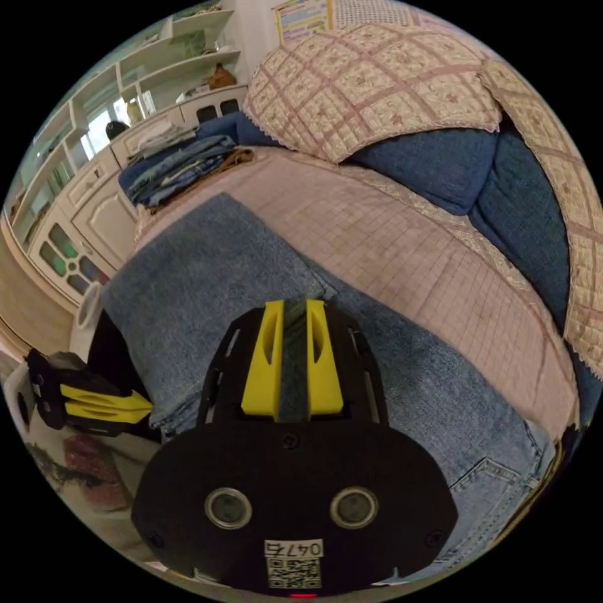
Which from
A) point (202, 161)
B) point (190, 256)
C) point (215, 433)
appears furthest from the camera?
point (202, 161)

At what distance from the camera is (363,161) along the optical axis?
0.38 meters

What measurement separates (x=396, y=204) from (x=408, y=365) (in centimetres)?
33.0

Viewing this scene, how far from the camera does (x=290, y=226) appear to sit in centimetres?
29.5

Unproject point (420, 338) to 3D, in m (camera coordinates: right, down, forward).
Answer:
(0.130, 0.036, 0.166)

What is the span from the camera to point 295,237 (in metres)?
0.28

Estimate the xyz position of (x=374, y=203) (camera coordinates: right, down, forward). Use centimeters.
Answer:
(14.9, -21.0, 31.2)

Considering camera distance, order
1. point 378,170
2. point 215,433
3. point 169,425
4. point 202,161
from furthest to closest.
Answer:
point 202,161 > point 378,170 > point 169,425 > point 215,433

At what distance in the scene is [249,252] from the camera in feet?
0.80

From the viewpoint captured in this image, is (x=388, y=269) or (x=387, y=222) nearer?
(x=388, y=269)

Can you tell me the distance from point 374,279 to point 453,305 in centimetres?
12.6

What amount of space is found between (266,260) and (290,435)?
217mm

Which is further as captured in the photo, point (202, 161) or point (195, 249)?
point (202, 161)

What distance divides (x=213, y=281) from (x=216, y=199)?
206mm

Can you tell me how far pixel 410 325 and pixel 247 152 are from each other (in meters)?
0.76

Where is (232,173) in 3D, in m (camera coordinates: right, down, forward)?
(-0.228, -0.428, 0.455)

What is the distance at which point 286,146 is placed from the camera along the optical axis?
1.692 feet

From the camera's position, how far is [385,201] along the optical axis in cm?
31.6

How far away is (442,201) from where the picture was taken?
302 mm

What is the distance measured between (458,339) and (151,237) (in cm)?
69.7

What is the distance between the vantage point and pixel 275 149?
54.5cm

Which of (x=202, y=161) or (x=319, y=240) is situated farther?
(x=202, y=161)

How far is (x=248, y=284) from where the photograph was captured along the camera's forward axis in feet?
0.72
